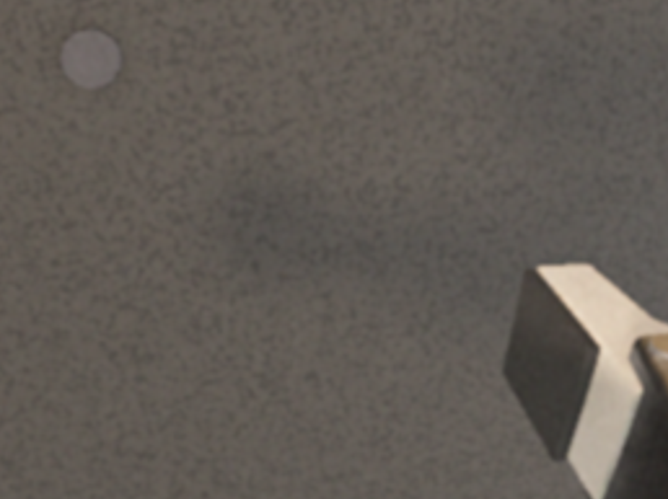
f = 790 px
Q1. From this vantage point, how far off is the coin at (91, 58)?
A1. around 22.8cm

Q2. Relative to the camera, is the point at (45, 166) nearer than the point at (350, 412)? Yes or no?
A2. yes

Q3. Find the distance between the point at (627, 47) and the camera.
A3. around 26.3cm

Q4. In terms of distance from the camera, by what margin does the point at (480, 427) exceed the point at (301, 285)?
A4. around 5.1cm

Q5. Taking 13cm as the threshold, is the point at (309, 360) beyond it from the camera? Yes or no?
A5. yes

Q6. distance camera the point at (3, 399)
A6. around 28.5cm

